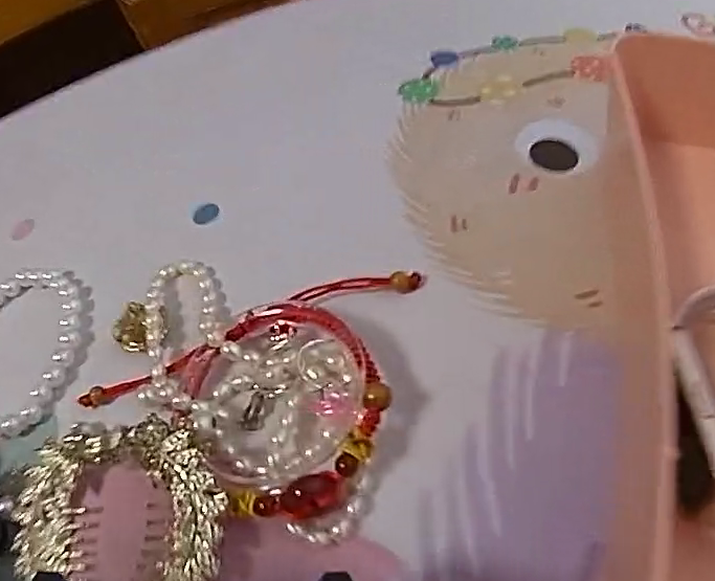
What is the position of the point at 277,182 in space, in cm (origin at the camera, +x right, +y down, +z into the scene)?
(-2.8, -4.0, 23.5)

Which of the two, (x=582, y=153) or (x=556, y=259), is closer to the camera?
(x=556, y=259)

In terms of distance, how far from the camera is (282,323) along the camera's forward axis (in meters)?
0.185

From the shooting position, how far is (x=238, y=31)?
1.033 ft

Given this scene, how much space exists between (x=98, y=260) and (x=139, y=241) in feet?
0.059

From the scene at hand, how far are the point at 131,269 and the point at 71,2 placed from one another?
601 mm

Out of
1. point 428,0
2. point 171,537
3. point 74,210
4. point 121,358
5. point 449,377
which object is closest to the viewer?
point 171,537

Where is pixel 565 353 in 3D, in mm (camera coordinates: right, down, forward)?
(59, 15, 174)

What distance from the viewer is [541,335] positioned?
0.586 feet

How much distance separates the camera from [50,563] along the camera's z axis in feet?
0.513

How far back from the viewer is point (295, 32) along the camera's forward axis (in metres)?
0.301

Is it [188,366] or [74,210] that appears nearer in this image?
[188,366]

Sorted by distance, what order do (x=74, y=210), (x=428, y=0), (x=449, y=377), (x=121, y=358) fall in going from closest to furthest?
1. (x=449, y=377)
2. (x=121, y=358)
3. (x=74, y=210)
4. (x=428, y=0)

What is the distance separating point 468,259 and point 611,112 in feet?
0.225

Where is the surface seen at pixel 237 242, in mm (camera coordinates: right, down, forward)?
(-41, -17, 221)

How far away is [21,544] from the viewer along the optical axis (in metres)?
0.161

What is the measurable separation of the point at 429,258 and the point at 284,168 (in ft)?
0.235

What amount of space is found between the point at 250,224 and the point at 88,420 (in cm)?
8.8

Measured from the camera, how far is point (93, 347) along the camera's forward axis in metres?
0.205

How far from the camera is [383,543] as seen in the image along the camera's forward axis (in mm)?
150

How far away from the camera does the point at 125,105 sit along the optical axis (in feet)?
0.965

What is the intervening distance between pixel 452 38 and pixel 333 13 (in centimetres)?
6.8

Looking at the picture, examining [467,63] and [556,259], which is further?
[467,63]
